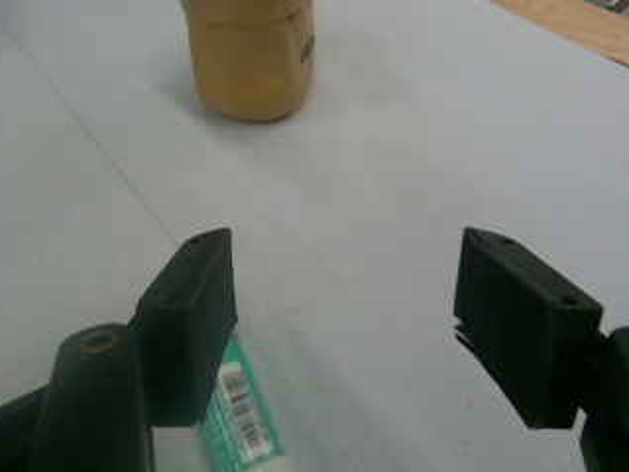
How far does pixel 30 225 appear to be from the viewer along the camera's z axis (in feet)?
0.698

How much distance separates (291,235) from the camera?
208mm

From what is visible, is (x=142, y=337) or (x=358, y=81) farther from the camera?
(x=358, y=81)

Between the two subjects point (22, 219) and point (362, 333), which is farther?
point (22, 219)

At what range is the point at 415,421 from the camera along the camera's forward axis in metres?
0.162

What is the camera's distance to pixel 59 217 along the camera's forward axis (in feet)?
0.706

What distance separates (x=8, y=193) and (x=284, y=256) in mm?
157

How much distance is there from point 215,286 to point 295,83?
180 millimetres

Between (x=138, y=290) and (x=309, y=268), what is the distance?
0.257 ft

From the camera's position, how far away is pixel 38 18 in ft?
1.070

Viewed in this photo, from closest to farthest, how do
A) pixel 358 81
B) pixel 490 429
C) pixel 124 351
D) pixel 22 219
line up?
1. pixel 124 351
2. pixel 490 429
3. pixel 22 219
4. pixel 358 81

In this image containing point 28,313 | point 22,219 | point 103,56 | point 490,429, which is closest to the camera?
point 490,429

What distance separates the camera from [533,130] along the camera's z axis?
25.0 centimetres

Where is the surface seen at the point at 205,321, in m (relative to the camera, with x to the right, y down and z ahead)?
(-0.020, 0.016, 0.080)

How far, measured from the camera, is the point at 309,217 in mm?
214

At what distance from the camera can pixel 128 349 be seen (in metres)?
0.065

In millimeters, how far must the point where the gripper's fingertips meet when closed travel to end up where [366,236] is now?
97

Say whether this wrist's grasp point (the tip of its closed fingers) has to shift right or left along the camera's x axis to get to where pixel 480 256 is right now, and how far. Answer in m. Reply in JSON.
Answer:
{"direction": "right", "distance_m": 0.028}

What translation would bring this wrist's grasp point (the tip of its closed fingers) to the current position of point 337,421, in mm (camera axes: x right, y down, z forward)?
(2, 62, 49)

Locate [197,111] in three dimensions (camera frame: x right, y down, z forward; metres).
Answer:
(-0.072, -0.077, 0.260)

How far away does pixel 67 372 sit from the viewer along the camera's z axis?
0.198ft

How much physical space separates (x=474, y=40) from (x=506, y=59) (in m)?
0.028

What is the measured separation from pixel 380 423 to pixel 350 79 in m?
0.208

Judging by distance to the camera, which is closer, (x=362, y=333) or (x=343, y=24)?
(x=362, y=333)

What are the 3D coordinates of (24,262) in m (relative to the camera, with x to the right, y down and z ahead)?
(-0.138, 0.013, 0.200)

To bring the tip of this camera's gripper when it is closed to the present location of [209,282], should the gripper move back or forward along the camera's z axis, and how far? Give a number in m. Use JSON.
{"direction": "back", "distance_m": 0.030}
